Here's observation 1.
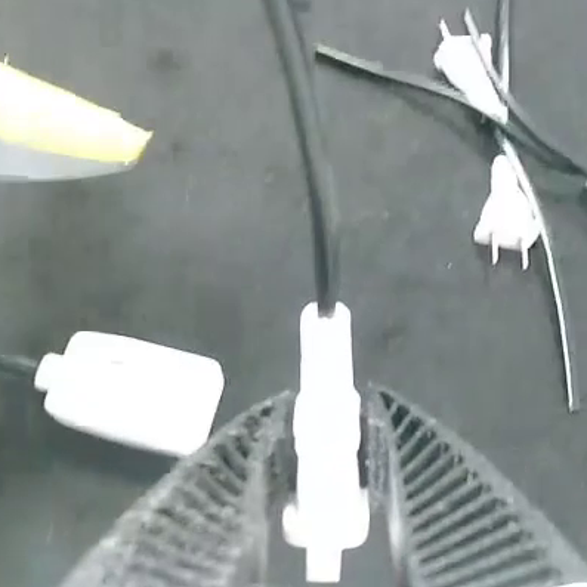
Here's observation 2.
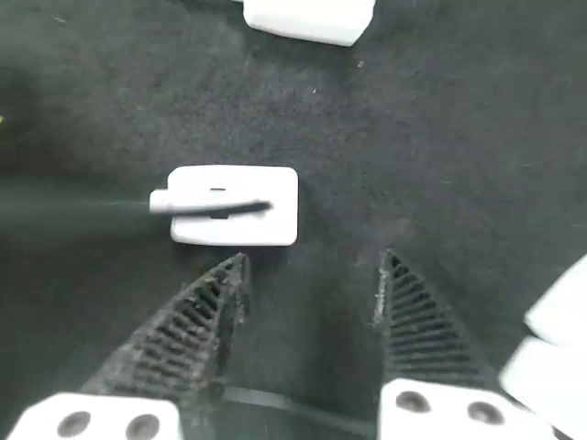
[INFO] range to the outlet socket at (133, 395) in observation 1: 9 in
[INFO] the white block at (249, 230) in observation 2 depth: 6 in
